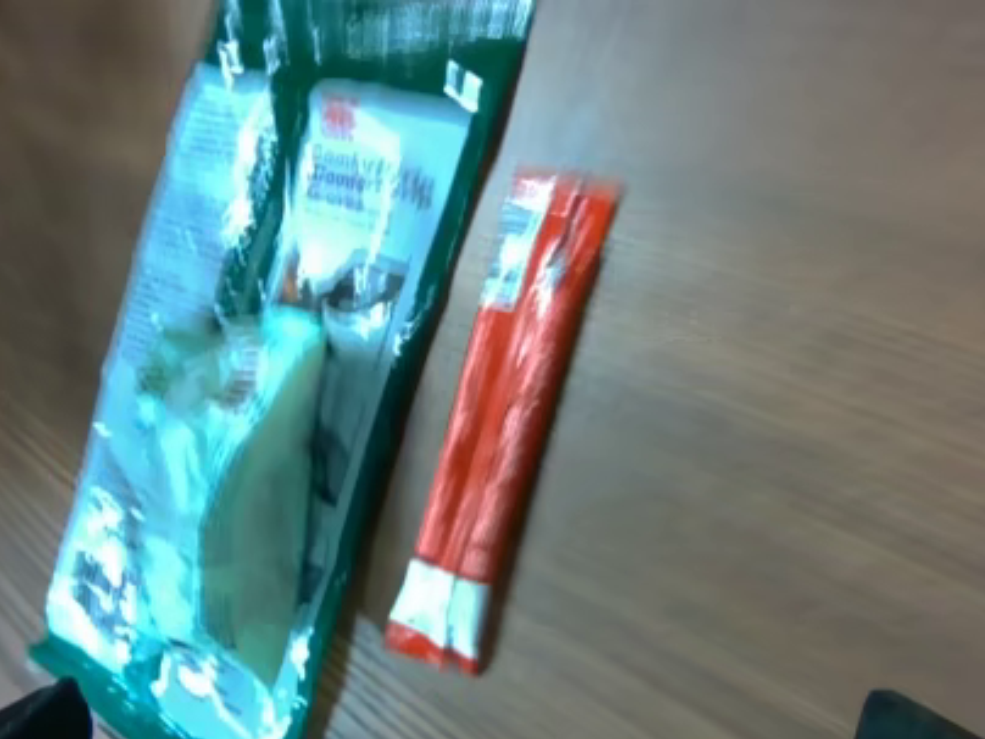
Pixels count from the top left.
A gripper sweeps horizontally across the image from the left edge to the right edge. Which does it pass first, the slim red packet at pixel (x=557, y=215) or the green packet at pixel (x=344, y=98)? the green packet
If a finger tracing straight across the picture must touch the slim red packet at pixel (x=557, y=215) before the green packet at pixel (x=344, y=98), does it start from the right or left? right
